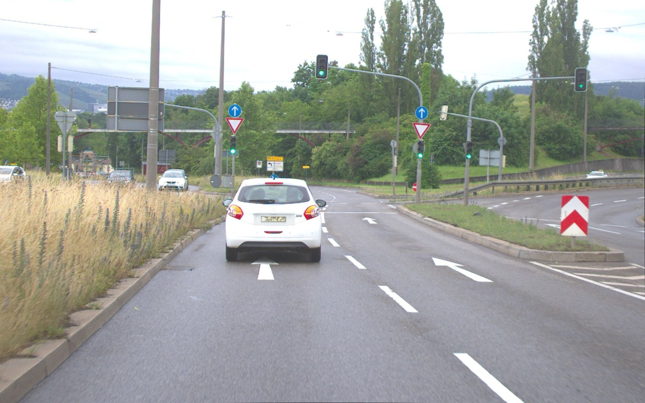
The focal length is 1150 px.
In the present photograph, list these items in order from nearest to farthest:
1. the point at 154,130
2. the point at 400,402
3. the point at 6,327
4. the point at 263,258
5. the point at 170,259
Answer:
1. the point at 400,402
2. the point at 6,327
3. the point at 170,259
4. the point at 263,258
5. the point at 154,130

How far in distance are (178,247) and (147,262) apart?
3704 mm

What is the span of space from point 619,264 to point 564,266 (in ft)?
4.87

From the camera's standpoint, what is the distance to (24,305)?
9040mm

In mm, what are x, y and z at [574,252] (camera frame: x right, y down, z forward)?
(4700, 1013, 21239)

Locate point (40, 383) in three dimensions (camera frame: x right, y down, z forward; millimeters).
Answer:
(-1962, 1296, 8064)

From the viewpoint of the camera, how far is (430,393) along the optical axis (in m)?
8.06

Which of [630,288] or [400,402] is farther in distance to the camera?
[630,288]

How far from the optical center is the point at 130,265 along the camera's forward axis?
1480 centimetres

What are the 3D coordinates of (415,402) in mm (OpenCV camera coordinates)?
(638, 1372, 7752)

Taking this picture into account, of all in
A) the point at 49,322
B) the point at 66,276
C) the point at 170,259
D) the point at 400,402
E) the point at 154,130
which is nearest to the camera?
the point at 400,402

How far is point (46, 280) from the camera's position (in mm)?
9971

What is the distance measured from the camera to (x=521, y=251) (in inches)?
886

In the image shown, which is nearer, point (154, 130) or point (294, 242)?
point (294, 242)

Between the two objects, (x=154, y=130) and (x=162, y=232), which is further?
(x=154, y=130)

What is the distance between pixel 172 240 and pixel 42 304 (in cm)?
1187

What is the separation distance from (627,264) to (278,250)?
6198mm

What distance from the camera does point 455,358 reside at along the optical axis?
972 centimetres

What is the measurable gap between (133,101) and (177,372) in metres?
33.0

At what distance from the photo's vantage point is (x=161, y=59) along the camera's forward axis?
4043 centimetres

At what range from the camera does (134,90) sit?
4078 centimetres

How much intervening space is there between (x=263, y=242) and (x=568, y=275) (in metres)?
4.94

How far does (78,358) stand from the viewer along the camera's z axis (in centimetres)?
936
